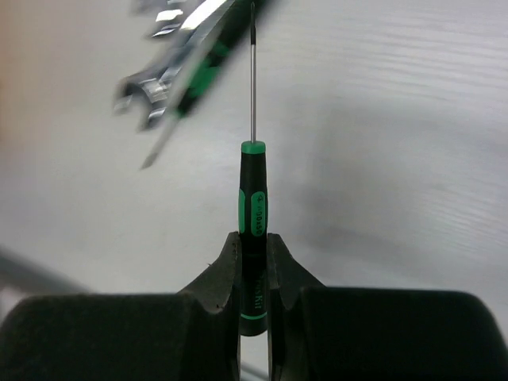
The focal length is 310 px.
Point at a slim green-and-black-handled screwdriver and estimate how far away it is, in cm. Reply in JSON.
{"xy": [252, 198], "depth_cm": 12.8}
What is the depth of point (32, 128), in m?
0.286
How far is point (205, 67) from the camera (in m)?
0.202
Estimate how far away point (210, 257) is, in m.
0.236
